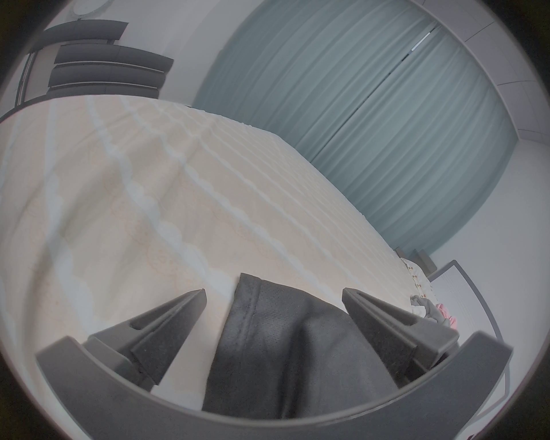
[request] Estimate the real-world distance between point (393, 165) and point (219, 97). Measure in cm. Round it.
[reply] About 194 centimeters, straight-line.
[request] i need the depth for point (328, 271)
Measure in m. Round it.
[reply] 0.21 meters.
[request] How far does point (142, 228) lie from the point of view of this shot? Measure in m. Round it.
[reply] It's 0.09 meters away.
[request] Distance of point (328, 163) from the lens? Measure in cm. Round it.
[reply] It's roughly 125 centimeters from the lens.
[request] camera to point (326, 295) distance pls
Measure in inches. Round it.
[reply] About 7 inches from the camera.
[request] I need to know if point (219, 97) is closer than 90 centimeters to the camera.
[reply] No
